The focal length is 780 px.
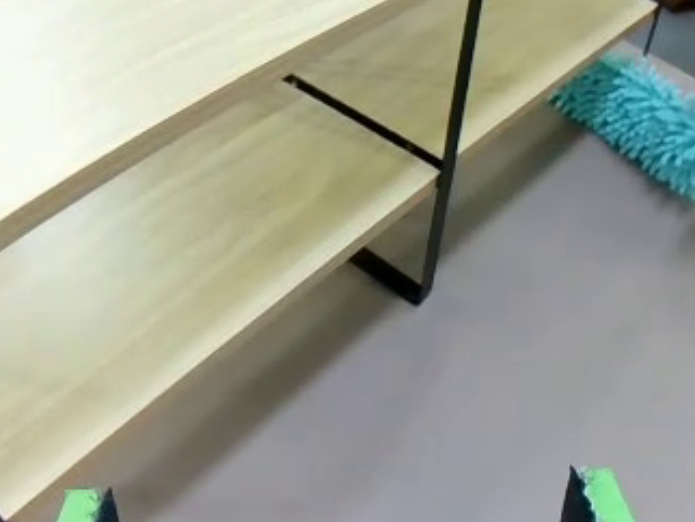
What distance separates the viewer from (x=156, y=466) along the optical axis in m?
0.59

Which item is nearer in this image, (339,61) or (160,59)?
(160,59)

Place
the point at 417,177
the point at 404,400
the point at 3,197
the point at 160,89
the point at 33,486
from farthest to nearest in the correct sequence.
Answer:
the point at 404,400 > the point at 417,177 > the point at 33,486 > the point at 160,89 > the point at 3,197

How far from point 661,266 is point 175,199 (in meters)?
0.49

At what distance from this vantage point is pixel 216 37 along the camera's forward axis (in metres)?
0.38

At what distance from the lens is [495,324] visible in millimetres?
700

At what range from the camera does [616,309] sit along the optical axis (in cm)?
71.8

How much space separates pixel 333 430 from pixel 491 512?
142mm

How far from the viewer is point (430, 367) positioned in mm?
665

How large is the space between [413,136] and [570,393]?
257 millimetres

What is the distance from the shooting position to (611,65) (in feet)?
2.90

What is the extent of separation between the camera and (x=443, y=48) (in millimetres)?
708

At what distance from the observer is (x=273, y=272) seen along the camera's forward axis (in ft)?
1.69

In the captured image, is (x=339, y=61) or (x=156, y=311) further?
(x=339, y=61)

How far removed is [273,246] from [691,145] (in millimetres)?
497

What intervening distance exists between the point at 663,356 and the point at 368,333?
0.907 ft

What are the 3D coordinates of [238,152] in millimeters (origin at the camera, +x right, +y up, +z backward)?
(-84, 85, -599)

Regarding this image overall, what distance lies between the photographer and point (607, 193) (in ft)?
2.72

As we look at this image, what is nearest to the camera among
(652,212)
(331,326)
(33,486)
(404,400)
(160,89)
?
(160,89)

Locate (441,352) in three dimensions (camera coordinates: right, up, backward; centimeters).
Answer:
(8.2, -7.9, -67.5)

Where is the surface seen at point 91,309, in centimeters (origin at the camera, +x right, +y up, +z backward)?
(-16.5, -3.0, -48.9)

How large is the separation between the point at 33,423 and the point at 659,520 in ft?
1.55
